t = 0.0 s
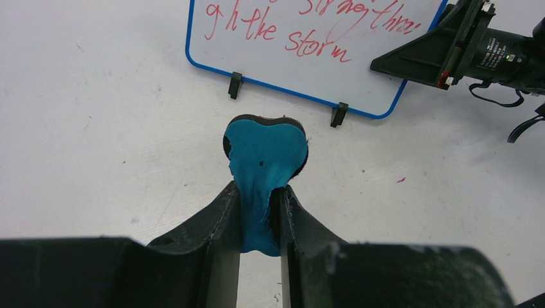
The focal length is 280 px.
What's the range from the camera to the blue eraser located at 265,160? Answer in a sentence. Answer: Its depth is about 120 millimeters.
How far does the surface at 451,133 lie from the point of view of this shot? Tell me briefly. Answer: 427 millimeters or so.
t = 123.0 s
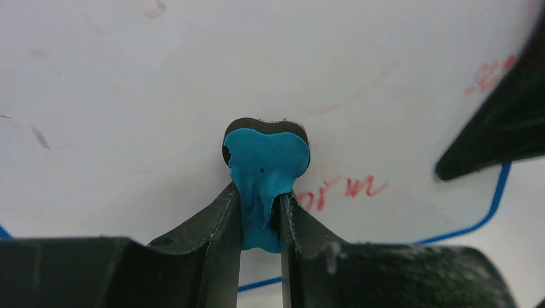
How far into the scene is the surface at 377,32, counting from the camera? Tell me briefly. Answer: About 126 millimeters.
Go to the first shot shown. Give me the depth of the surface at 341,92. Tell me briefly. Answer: Maybe 381 millimeters.
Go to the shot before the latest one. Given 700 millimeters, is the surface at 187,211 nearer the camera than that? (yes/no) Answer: Yes
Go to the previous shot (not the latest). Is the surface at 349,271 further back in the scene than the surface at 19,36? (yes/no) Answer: No
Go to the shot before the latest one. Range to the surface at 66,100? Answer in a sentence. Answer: The camera is 368 millimeters from the surface at 66,100.
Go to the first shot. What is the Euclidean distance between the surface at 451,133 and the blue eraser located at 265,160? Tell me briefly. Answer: Straight line: 420 millimeters.
